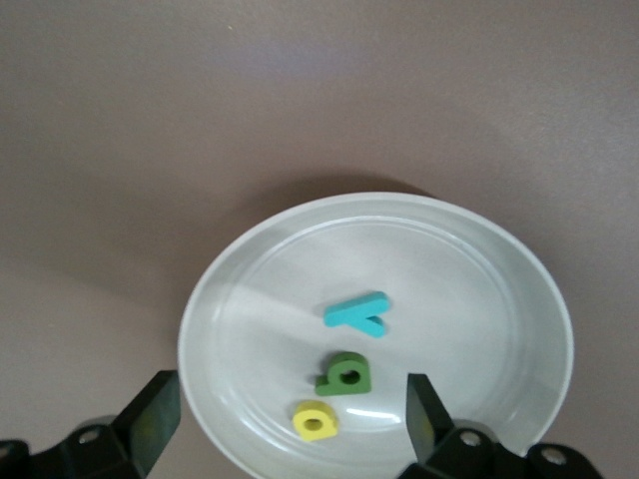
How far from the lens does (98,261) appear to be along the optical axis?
0.209 m

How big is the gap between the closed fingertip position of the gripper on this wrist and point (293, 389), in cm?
7.0

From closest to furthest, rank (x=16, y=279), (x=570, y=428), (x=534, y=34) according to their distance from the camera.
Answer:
(x=534, y=34), (x=16, y=279), (x=570, y=428)

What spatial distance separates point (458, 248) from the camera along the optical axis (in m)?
0.183

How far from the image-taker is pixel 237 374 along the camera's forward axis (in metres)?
0.220

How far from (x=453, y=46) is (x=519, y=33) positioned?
27mm

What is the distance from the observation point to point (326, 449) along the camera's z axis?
0.788ft

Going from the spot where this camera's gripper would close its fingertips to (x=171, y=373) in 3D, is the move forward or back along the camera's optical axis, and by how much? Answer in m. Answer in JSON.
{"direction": "back", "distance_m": 0.020}

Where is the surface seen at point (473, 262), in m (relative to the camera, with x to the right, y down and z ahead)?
(0.073, 0.011, 0.186)

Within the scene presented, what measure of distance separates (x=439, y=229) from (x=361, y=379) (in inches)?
3.77

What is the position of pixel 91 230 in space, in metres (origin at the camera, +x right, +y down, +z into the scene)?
(-0.121, -0.006, 0.202)

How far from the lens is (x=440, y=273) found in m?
0.194

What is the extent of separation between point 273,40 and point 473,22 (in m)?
0.085

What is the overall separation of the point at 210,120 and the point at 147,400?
12.1cm

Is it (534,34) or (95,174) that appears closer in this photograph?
(534,34)

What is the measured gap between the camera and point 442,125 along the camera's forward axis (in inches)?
6.90

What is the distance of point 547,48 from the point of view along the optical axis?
0.533 ft

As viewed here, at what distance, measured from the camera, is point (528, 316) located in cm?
18.9

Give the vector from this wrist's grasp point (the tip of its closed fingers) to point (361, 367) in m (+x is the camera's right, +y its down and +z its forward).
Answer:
(0.033, 0.010, 0.048)

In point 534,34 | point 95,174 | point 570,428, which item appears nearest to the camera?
point 534,34

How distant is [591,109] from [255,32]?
0.499ft

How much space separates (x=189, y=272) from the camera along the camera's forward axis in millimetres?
208

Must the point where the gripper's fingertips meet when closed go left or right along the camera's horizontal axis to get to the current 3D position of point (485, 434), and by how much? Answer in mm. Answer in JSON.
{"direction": "right", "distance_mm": 56}

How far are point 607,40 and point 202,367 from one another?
24.4 cm

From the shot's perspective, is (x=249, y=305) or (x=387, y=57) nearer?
(x=387, y=57)

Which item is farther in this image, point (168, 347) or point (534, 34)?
point (168, 347)

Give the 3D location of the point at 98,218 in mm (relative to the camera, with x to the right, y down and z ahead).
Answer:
(-116, -12, 199)
